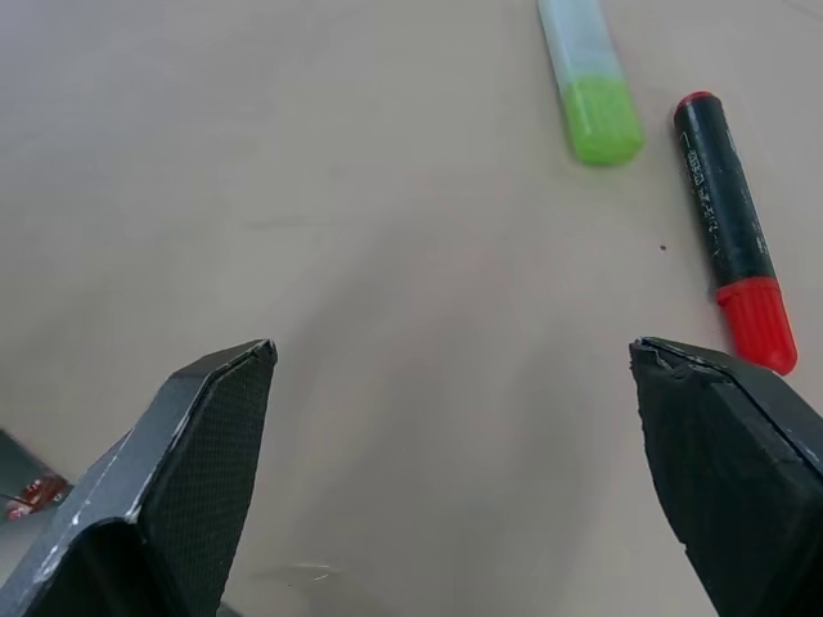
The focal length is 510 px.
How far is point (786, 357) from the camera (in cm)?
16.6
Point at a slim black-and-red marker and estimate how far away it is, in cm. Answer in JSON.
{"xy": [750, 296], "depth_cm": 17.5}
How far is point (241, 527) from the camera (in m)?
0.081
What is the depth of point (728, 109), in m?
0.232
